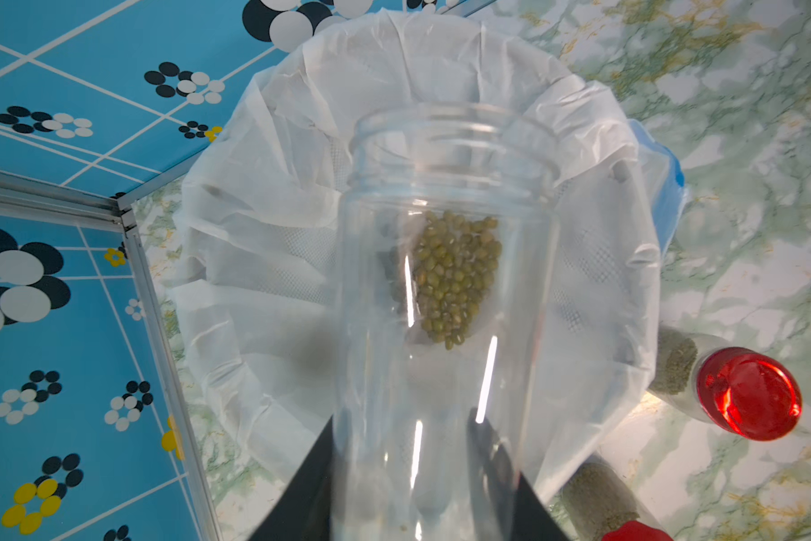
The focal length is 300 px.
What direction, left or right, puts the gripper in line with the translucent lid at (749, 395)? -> For the translucent lid at (749, 395), it's right.
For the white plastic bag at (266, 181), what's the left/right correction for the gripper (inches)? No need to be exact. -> Something like 3 in to the left.
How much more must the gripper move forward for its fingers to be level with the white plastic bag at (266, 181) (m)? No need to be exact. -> Still 0.13 m.
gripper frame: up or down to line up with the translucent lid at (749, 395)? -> It's down in the gripper's frame.
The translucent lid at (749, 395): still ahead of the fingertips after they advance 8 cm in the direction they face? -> yes
